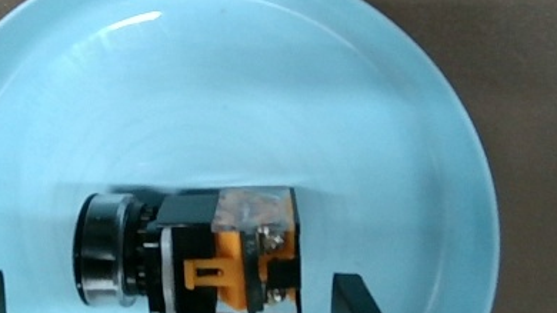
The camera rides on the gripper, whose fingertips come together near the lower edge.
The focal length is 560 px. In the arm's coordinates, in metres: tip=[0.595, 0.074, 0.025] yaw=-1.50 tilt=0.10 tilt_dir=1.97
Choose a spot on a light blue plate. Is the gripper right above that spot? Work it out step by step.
Light blue plate: at (27, 103)
Spot straight below the gripper: (168, 304)
Gap right in the image: about -0.049 m
Gap up in the image: about 0.058 m
Image right, in the arm's axes = (cos(yaw), sin(yaw)) = (cos(-1.50), sin(-1.50)) = (0.071, -0.997)
Image up, in the arm's axes = (-sin(yaw), cos(yaw)) = (0.997, 0.071)
Move = gap right * image right + gap up * image up = -0.049 * (0.071, -0.997) + 0.058 * (0.997, 0.071) = (0.054, 0.053) m
Goal = tip + move = (0.595, 0.074) + (0.054, 0.053) = (0.649, 0.127) m
Length of the move = sqrt(0.054^2 + 0.053^2) = 0.076 m
Lined up (within 0.02 m)? 0.076 >= 0.02, so no
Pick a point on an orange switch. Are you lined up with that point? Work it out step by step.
Orange switch: at (192, 256)
Spot straight below the gripper: (168, 304)
Gap right in the image: about 0.008 m
Gap up in the image: about 0.017 m
Image right, in the arm's axes = (cos(yaw), sin(yaw)) = (cos(-1.50), sin(-1.50)) = (0.071, -0.997)
Image up, in the arm's axes = (-sin(yaw), cos(yaw)) = (0.997, 0.071)
Move = gap right * image right + gap up * image up = 0.008 * (0.071, -0.997) + 0.017 * (0.997, 0.071) = (0.018, -0.007) m
Goal = tip + move = (0.595, 0.074) + (0.018, -0.007) = (0.613, 0.067) m
Length of the move = sqrt(0.018^2 + (-0.007)^2) = 0.019 m
Lined up (within 0.02 m)? 0.019 < 0.02, so yes
